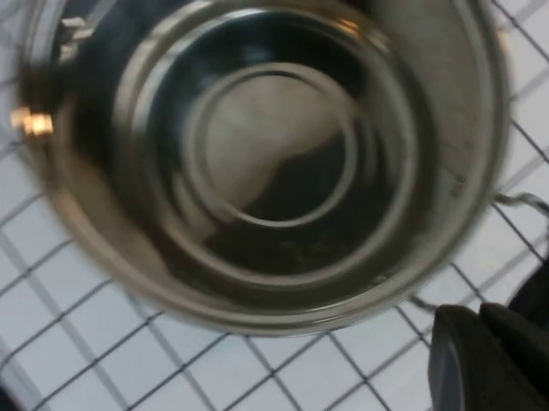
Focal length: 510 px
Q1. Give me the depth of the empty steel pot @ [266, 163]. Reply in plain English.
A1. About 14.5 inches.

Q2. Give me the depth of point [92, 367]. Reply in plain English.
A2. About 14.6 inches.

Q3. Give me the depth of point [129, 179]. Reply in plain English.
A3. About 13.0 inches.

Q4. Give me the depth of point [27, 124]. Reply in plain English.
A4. About 10.3 inches.

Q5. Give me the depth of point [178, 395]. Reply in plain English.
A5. About 14.3 inches.

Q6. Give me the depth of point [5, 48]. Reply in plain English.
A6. About 15.7 inches.

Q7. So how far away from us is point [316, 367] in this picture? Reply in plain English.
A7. Roughly 14.1 inches.

